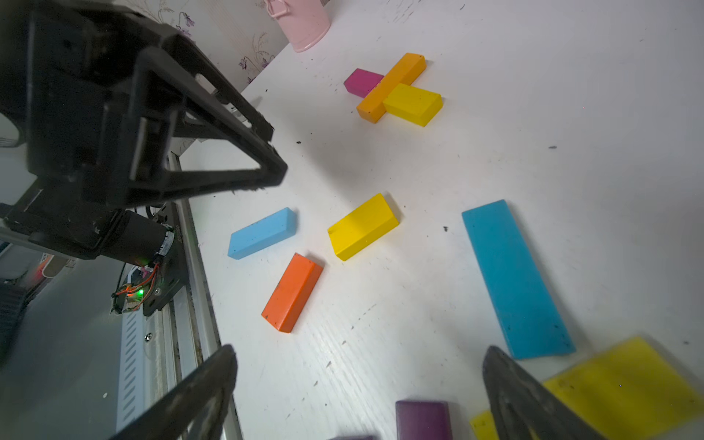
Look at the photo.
(1) i need the depth for the purple block at (422, 420)
Reply in plain English.
Solution: Depth: 0.138m.
(2) Check: point (167, 263) nearer than 0.27m to camera? Answer yes or no.
Solution: no
(3) What's the distance from my viewpoint to point (443, 133)? Reply in plain English.
Solution: Approximately 0.239m.
(4) When you look at this picture and think about how far things are from the camera, which would you say is nearer, the yellow block at (625, 384) or the long teal block at (514, 278)? Reply in plain English.
Solution: The yellow block is closer to the camera.
